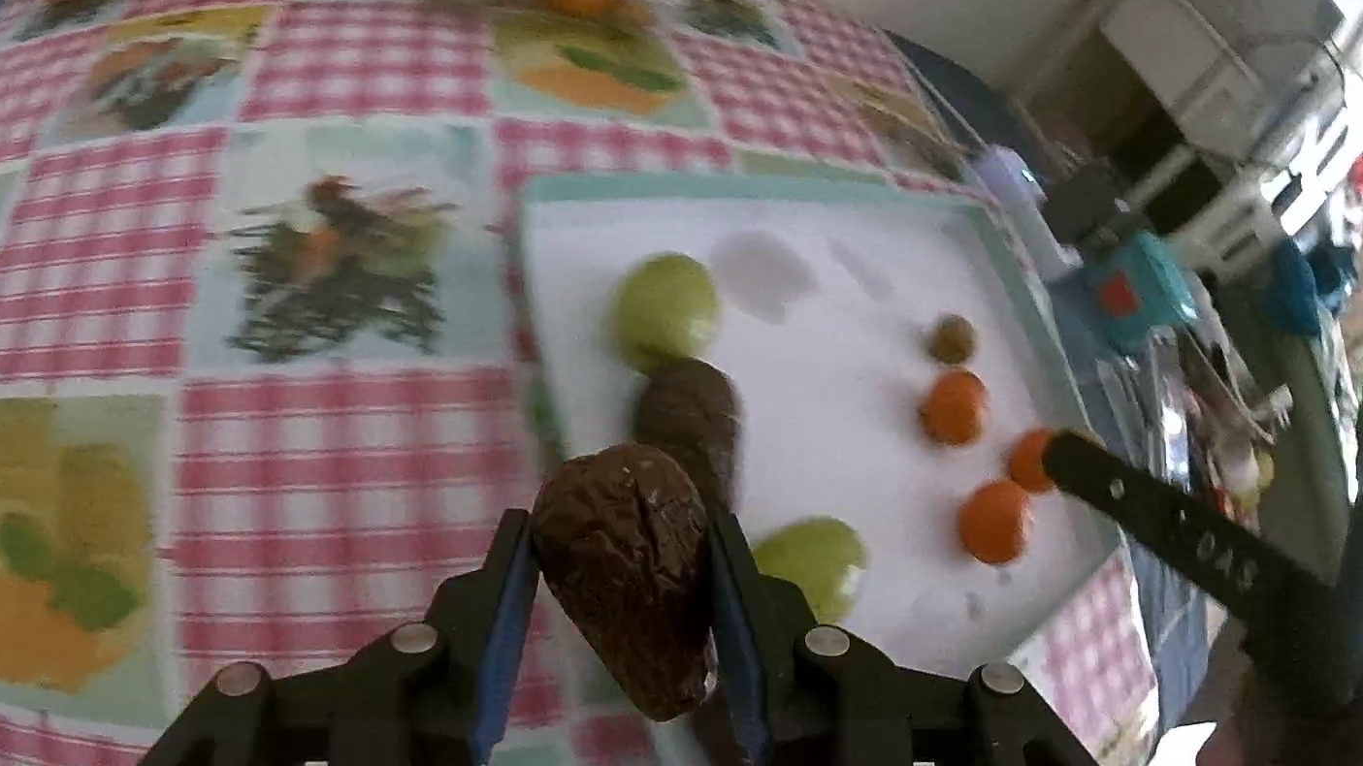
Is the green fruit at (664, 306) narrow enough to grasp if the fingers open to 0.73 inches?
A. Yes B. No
B. No

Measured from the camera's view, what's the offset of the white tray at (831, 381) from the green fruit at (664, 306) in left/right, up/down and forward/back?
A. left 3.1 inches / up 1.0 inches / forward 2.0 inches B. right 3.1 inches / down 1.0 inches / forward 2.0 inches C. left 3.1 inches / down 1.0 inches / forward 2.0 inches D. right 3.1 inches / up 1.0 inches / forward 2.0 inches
B. right 3.1 inches / down 1.0 inches / forward 2.0 inches

